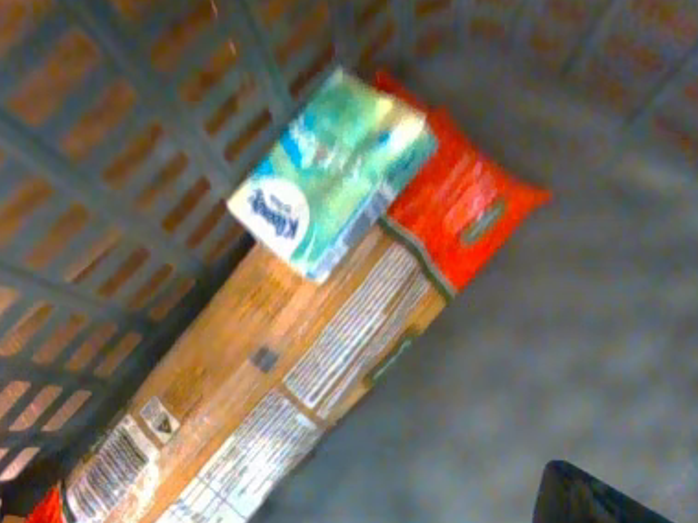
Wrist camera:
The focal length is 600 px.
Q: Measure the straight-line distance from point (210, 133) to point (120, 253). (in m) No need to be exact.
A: 0.05 m or so.
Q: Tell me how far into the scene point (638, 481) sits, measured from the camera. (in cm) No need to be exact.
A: Around 26 cm.
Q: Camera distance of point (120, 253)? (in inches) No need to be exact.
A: 8 in, roughly.
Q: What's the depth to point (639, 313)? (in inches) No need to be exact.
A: About 11 in.
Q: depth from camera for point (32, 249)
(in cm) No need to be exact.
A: Roughly 17 cm.
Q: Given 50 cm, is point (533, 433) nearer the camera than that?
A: Yes
